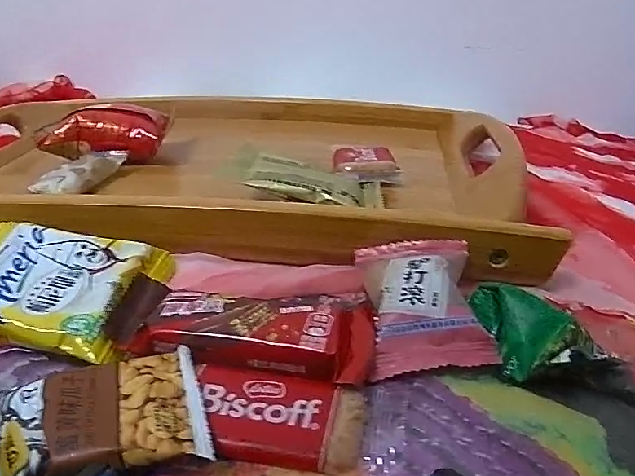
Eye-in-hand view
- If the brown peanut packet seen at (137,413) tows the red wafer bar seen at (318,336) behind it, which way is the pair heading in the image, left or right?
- left
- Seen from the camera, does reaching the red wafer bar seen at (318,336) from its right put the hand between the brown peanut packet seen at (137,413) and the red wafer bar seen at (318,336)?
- no
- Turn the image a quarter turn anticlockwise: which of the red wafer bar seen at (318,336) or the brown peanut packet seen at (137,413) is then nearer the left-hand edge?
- the red wafer bar
